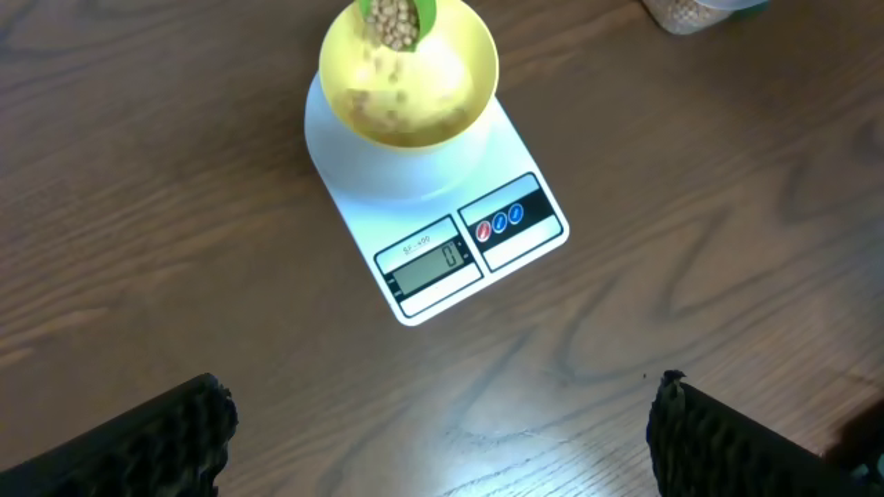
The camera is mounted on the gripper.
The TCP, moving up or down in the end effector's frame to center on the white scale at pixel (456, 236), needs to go 2.8 inches down.
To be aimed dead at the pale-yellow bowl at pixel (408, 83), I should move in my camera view up.
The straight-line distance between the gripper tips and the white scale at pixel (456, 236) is 9.9 inches.
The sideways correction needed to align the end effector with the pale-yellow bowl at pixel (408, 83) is 1.1 inches to the left.
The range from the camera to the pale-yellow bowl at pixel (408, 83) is 13.2 inches.
